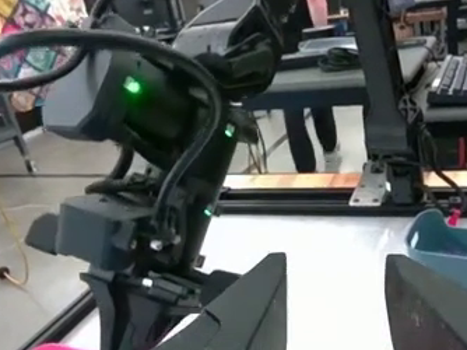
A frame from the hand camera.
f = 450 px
The approach depth from the fingertips to the blue bin seen at column 464, row 262 is about 0.312 metres.
The TCP must translate sideways to align with the blue bin seen at column 464, row 262, by 0.160 metres right.
